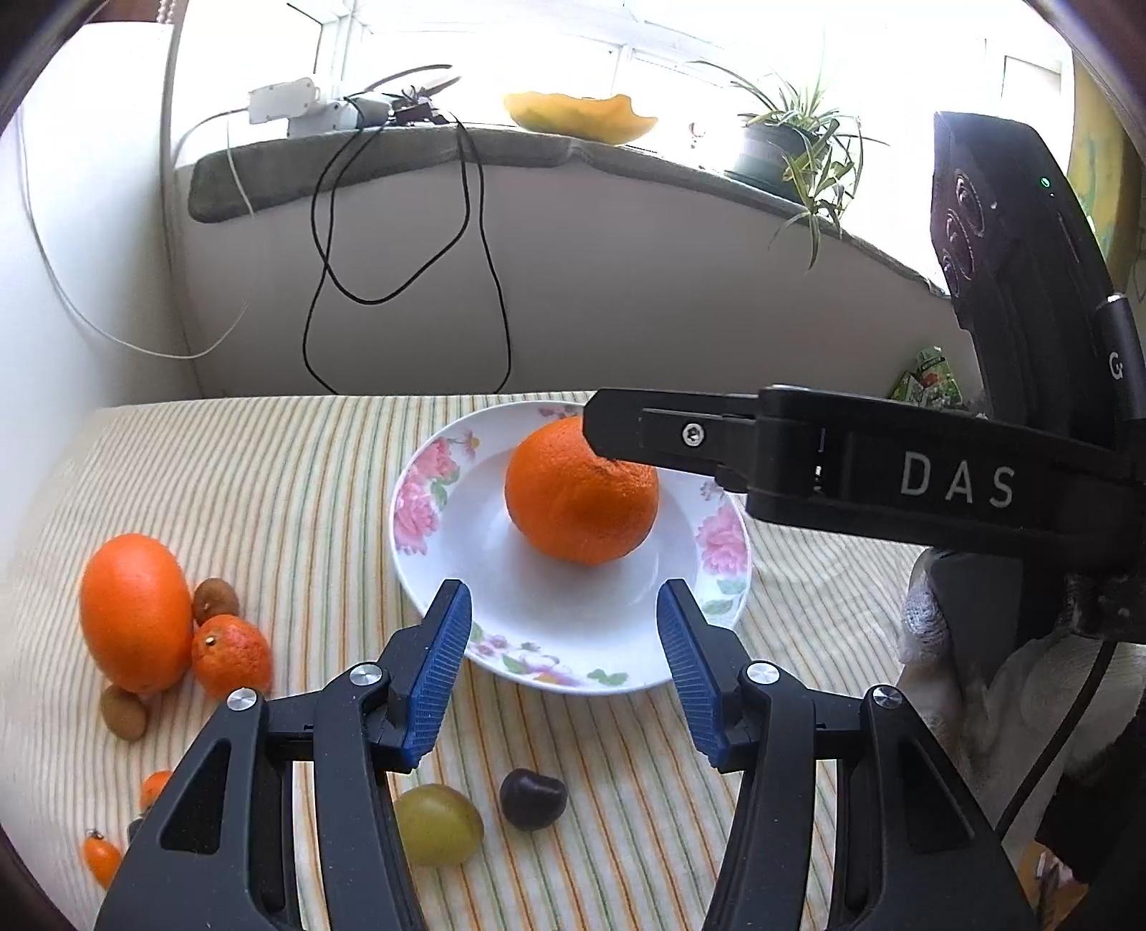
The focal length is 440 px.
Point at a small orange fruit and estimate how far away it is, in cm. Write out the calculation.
Pixel: (586, 508)
Edge pixels: (514, 452), (642, 540)
Span in the image = √((642 − 514)² + (540 − 452)²) = 155 px
Physical span ≈ 7.2 cm
Depth = focal length × physical span ÷ span in the image = 440 × 7.2 ÷ 155 = 20.4 cm
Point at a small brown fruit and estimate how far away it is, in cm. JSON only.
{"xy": [216, 596], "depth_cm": 15.2}
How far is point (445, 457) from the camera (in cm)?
22.9
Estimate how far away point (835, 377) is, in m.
0.646
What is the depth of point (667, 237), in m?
0.444
